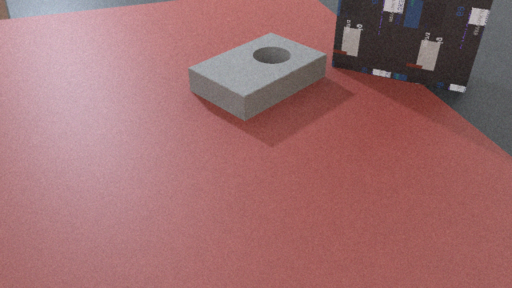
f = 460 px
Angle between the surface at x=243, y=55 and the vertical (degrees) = 90
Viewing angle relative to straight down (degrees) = 53
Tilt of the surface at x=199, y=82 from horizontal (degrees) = 90
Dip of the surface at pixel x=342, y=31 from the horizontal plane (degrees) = 90
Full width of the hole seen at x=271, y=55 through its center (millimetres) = 28
